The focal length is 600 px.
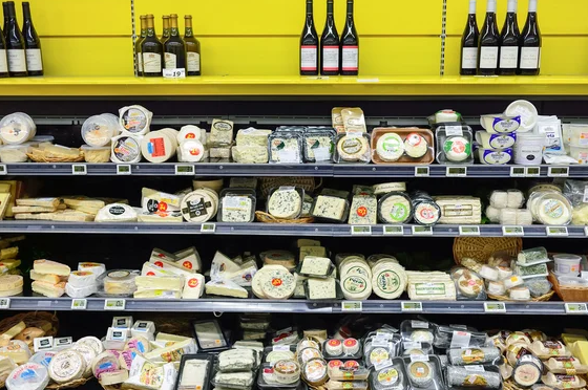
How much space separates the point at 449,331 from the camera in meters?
3.38

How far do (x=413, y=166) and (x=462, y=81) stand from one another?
51 cm

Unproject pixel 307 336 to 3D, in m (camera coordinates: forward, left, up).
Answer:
(3.54, -0.08, -0.84)

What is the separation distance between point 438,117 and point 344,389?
62.0 inches

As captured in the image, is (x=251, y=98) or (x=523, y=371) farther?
(x=251, y=98)

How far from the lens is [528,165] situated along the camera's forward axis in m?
3.15

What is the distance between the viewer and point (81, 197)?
3567 millimetres

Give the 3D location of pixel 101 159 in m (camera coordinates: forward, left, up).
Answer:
(3.30, 1.06, 0.19)

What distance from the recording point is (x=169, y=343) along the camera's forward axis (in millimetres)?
3433

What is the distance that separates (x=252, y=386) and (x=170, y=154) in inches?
52.0

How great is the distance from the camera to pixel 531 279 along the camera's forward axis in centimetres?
331

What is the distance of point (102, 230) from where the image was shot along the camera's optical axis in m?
3.32

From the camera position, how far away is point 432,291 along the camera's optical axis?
129 inches

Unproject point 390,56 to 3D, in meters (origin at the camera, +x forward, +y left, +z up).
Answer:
(3.60, -0.58, 0.84)

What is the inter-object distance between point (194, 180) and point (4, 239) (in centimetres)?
129

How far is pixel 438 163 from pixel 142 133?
163 cm

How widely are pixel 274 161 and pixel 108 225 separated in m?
0.99

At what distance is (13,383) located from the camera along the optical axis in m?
3.13

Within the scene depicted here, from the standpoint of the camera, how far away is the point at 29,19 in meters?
3.59
